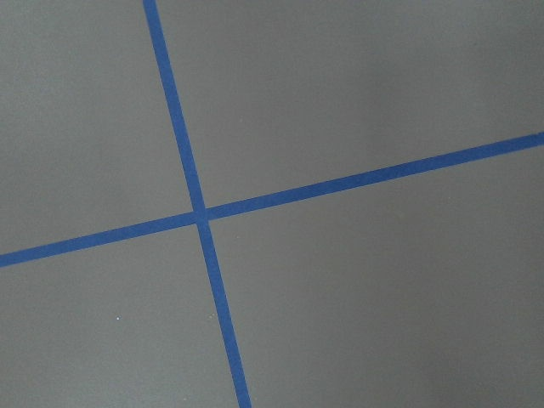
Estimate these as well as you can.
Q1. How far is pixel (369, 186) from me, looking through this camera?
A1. Around 0.310 m.

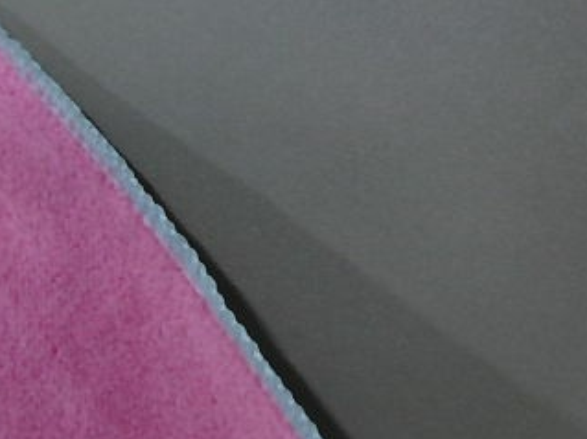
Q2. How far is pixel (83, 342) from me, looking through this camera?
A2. Around 0.203 m.

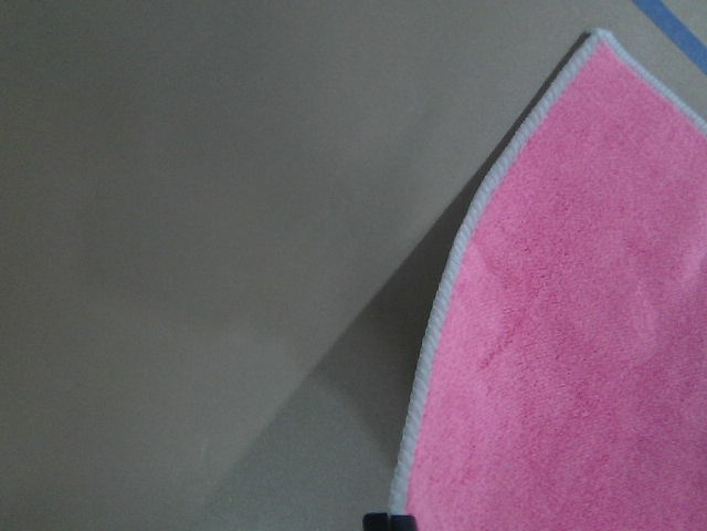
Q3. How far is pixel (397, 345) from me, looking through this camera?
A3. Around 0.231 m.

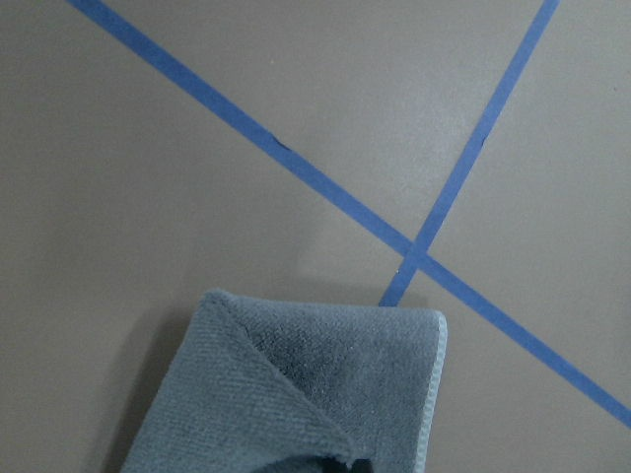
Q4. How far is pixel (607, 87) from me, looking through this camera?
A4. Around 0.303 m.

